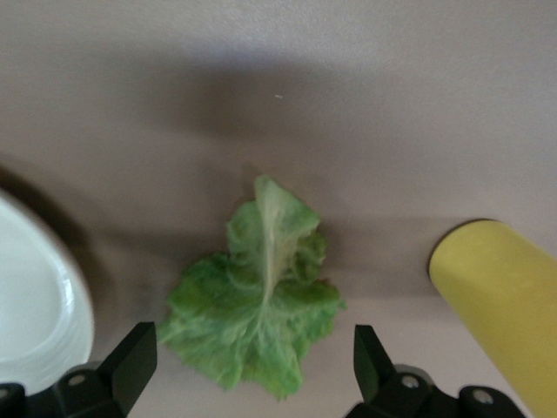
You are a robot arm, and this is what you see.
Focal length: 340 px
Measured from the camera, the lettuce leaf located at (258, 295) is 8.3 in away.
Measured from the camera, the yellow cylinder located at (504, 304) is 6.6 in away.
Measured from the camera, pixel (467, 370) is 11.0 in away.
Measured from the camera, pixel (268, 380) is 9.6 in away.
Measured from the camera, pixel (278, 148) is 7.5 in away.
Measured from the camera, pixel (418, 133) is 7.6 in away.
